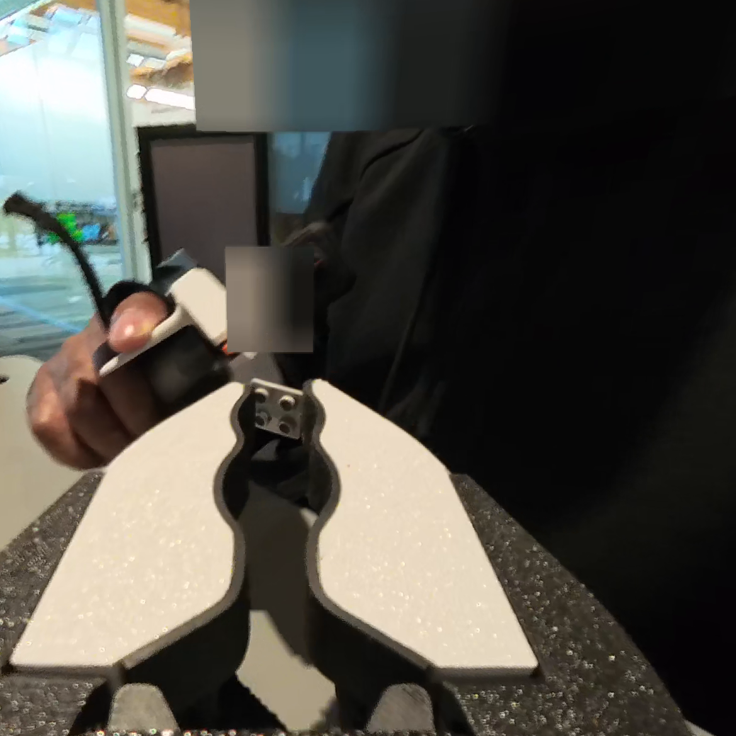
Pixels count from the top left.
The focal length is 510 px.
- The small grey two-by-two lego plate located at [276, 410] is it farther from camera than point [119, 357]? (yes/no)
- No
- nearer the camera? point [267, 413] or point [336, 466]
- Point [336, 466]
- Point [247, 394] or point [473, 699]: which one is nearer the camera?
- Point [473, 699]
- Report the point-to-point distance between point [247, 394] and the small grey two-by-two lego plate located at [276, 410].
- 1.7cm
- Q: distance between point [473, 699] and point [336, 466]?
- 4.5cm
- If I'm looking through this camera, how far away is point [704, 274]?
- 24.6cm
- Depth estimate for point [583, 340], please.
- 26.4cm
